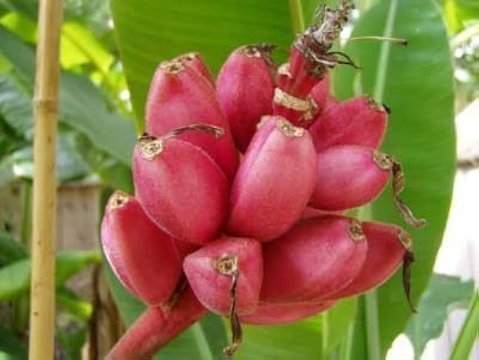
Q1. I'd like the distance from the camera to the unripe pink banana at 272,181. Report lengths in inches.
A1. Somewhere near 24.1in.

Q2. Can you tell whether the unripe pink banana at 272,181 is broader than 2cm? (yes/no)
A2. yes

